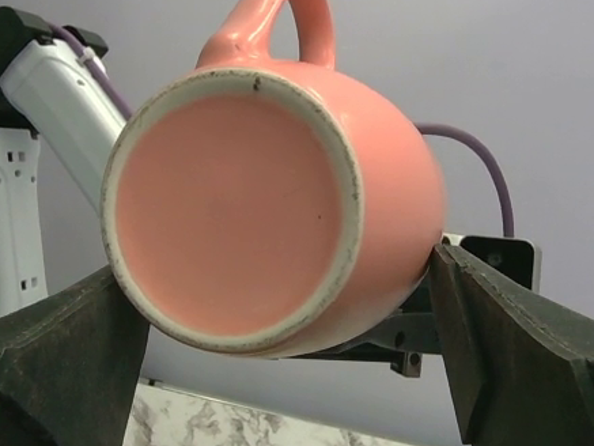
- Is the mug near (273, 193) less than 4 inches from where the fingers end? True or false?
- true
